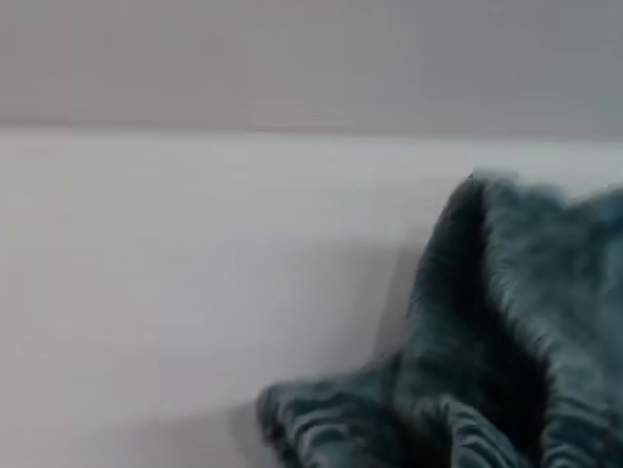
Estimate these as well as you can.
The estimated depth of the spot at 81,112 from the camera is 31.8 cm.
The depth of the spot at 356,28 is 31.0 cm.
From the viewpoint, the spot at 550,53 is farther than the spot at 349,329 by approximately 5.5 cm.
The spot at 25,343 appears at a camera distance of 25.8 cm.
